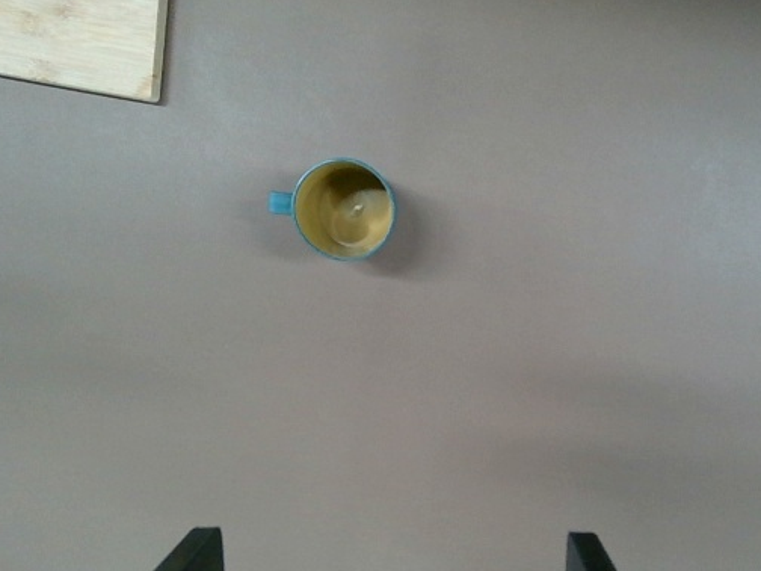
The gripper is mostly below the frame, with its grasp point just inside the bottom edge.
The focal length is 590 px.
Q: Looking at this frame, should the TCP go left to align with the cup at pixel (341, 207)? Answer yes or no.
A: Yes.
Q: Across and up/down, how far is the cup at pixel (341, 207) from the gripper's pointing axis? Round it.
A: Left 3 in / up 5 in.
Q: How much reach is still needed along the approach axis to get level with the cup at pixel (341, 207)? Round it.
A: 16 in.
